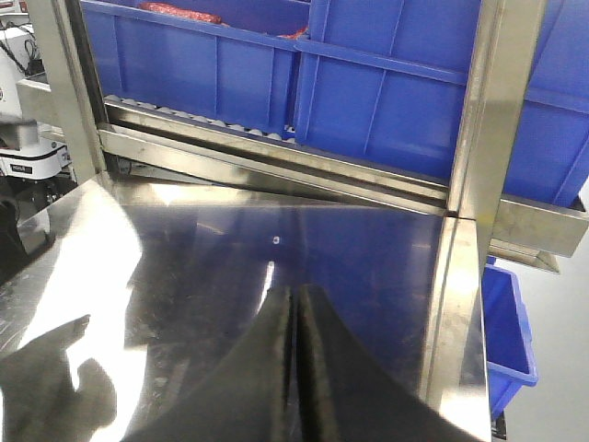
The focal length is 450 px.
> Can you tell how far the spot at <103, 63> is from the camera?
[1] 1.753 meters [2] 0.842 meters
[2] 0.842 meters
> Give me the depth of the spot at <547, 333>.
[1] 0.648 meters [2] 1.411 meters [3] 2.083 meters [4] 0.956 meters
[2] 1.411 meters
> Which object, the spot at <287, 316> or the spot at <160, 422>, has more distance to the camera?
[1] the spot at <160, 422> [2] the spot at <287, 316>
[2] the spot at <287, 316>
> From this vantage point, how far off is the spot at <409, 347>?
[1] 0.444 meters [2] 0.792 meters
[1] 0.444 meters
> Report the depth value at the spot at <460, 269>.
[1] 0.276 meters [2] 0.546 meters
[2] 0.546 meters
> Say how far the spot at <409, 347> is from the spot at <103, 63>.
[1] 0.728 meters [2] 1.135 meters
[1] 0.728 meters
